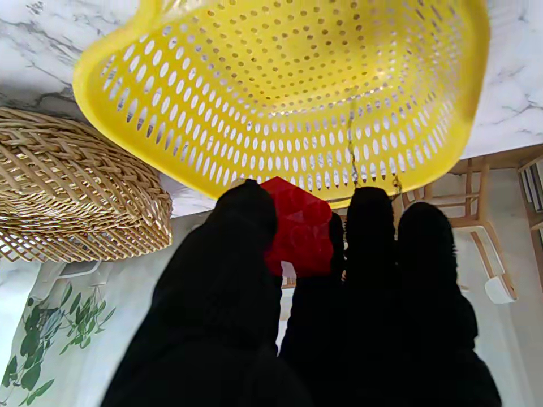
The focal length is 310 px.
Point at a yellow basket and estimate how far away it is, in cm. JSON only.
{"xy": [313, 92], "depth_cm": 21.3}
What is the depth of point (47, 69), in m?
0.19
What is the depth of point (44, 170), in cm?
20.8
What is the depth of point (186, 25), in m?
0.16
